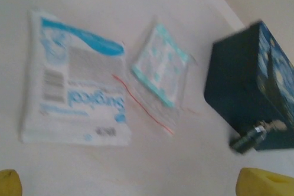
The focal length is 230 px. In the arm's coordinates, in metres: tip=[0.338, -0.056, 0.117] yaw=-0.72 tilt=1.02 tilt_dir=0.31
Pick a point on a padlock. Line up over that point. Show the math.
Padlock: pixel (254, 136)
Where the gripper would land: (40, 180)
Gap right in the picture: about 0.280 m
Gap up in the picture: about 0.055 m
Picture right, in the arm's axes = (cos(yaw), sin(yaw)) = (cos(-0.72), sin(-0.72)) = (0.752, -0.659)
Picture up, in the arm's axes = (-sin(yaw), cos(yaw)) = (0.659, 0.752)
Move = gap right * picture right + gap up * picture up = 0.280 * (0.752, -0.659) + 0.055 * (0.659, 0.752) = (0.247, -0.143) m
New position = tip + move = (0.338, -0.056) + (0.247, -0.143) = (0.585, -0.199) m
Length of the move = sqrt(0.247^2 + (-0.143)^2) = 0.285 m
Lined up before moving (within 0.02 m)? 0.285 >= 0.02, so no
